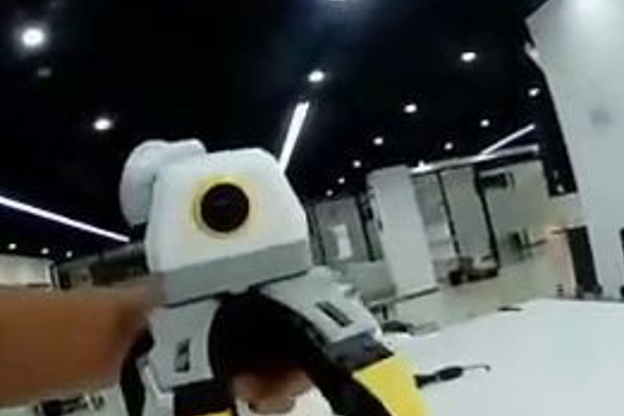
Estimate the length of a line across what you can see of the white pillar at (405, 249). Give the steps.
Actual span ≈ 136.1 cm
Endpoints: (387, 171), (416, 292)
Apparent span = √((416 − 387)² + (292 − 171)²) = 124 px
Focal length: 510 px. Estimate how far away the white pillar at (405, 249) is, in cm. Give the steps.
Depth = focal length × actual span ÷ apparent span = 510 × 136.1 ÷ 124 = 559.8 cm
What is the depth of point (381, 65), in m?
4.066
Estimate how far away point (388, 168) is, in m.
5.462
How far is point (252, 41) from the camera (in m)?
3.308
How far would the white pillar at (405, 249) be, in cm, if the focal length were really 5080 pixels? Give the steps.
Depth = focal length × actual span ÷ apparent span = 5080 × 136.1 ÷ 124 = 5575.7 cm
